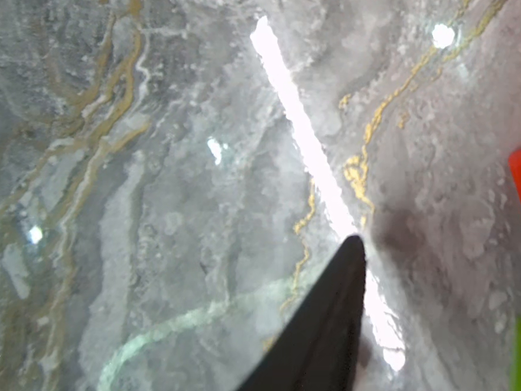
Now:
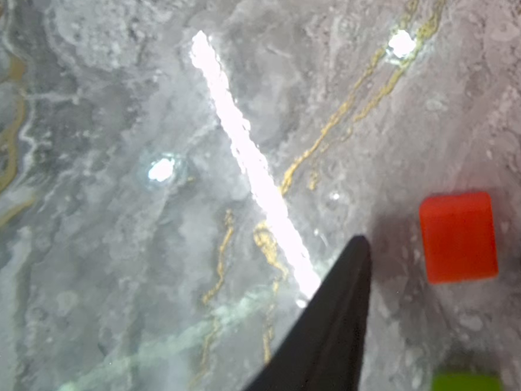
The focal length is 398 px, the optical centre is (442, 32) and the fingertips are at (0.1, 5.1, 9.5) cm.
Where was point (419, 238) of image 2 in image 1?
[506, 182]
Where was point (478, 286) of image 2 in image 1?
out of view
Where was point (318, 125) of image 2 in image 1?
[408, 64]
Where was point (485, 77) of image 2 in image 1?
out of view
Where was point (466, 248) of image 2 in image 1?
out of view
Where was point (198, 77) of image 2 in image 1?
[294, 15]
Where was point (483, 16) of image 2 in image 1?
out of view
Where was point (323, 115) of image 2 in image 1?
[413, 54]
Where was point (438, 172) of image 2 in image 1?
out of view
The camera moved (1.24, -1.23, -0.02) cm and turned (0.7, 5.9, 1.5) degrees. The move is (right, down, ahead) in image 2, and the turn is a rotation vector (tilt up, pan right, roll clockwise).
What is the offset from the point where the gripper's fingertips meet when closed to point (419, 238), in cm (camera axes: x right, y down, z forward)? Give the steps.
Same point in image 1: (506, 182)
Lens distortion: small
Corrected for the turn = (506, 182) rotated by (-0.7, -5.9, -1.5) degrees = (469, 185)
Shift in y = 185 − 238 = -53 px
Pixels from centre = 185 − 32 = 153 px
Depth = (focal length × move down − pixels from centre × move ahead) / shift = (398 × (-1.23) − 153 × (-0.02)) / (-53) = (-489.54 − (-3.06)) / (-53) = -486.48 / (-53) = 9.2 cm
Right of the camera ≈ -0.5 cm
Down from the camera ≈ 4.4 cm
From the fingertips = (right, down, depth) − fingertips = (-0.5, 4.4, 9.2) − (0.1, 5.1, 9.5) = (-0.6, -0.7, -0.3) cm
Between the fingers? yes
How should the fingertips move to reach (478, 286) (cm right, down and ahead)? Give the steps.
Same point in image 1: out of view, so can't triangulate
Depth ≈ 9.8 cm
Right of the camera ≈ 0.9 cm
Down from the camera ≈ 5.9 cm
From the fingertips = (right, down, depth) − fingertips = (0.9, 5.9, 9.8) − (0.1, 5.1, 9.5) = (0.8, 0.8, 0.3) cm
Between the fingers? yes
